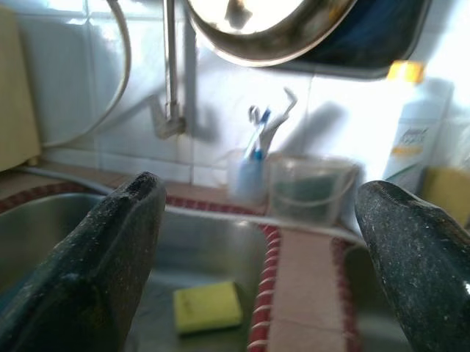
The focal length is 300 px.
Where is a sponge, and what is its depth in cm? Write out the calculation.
Position in the image: (207, 307)
Endpoints: (174, 312), (239, 302)
Size in the image = √((239 − 174)² + (312 − 302)²) = 66 px
Actual size ≈ 9.7 cm
Distance = focal length × actual size / size in the image = 300 × 9.7 / 66 = 44.1 cm
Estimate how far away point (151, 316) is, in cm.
45.7
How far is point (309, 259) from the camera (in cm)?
35.3
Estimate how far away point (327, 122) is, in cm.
46.6
